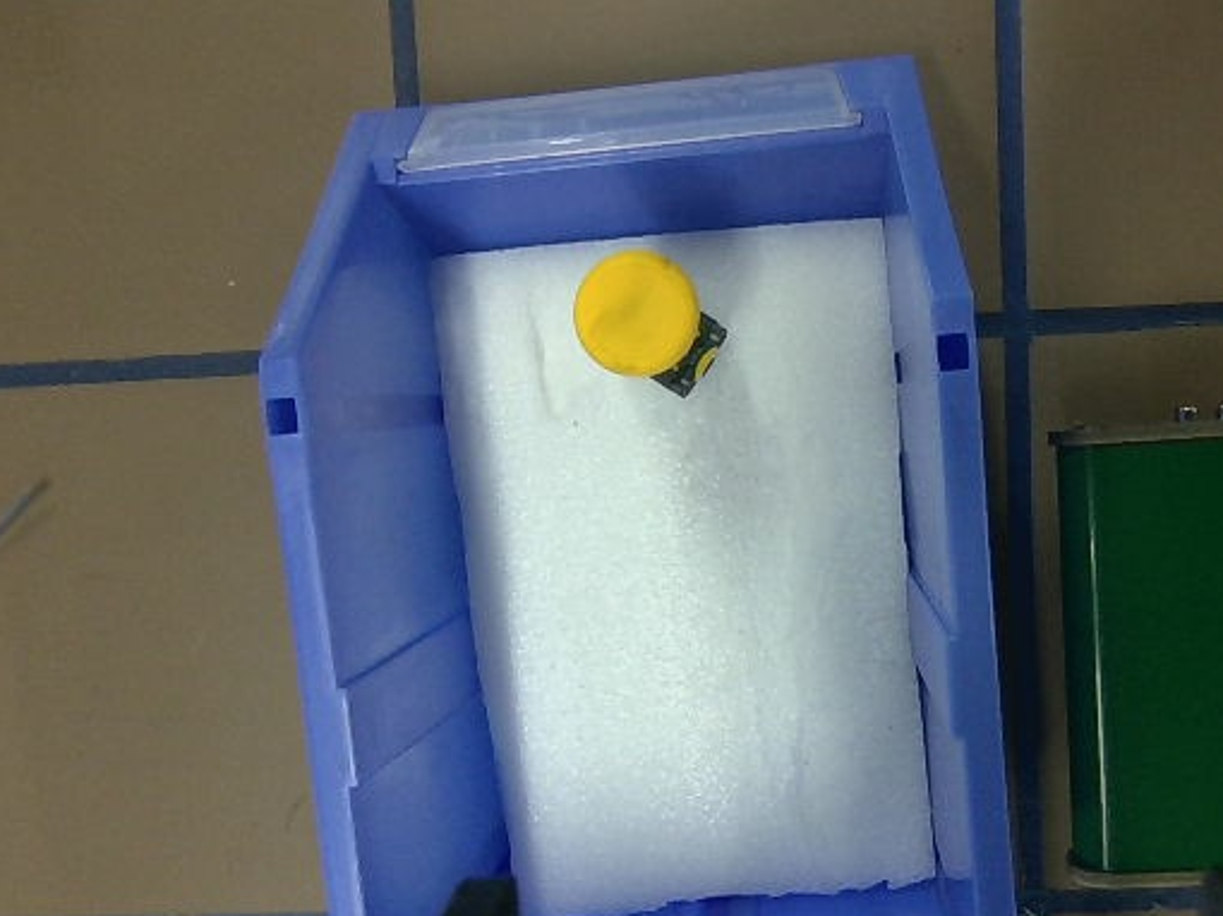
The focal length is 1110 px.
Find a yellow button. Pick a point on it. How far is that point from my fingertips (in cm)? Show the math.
Where the fingertips would meet: at (850, 899), depth ≈ 16.0 cm
Yellow button: at (639, 303), depth ≈ 33.6 cm
Forward = object depth - fingertip depth = 33.6 - 16.0 = 17.6 cm
Right of the fingertips ≈ -5.0 cm
Down from the fingertips ≈ -11.7 cm
Distance = √(forward² + right² + down²) = √(17.6² + (-5.0)² + (-11.7)²) = 21.7 cm
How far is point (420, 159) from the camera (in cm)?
37.8
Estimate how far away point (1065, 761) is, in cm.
45.4
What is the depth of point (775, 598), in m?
0.423
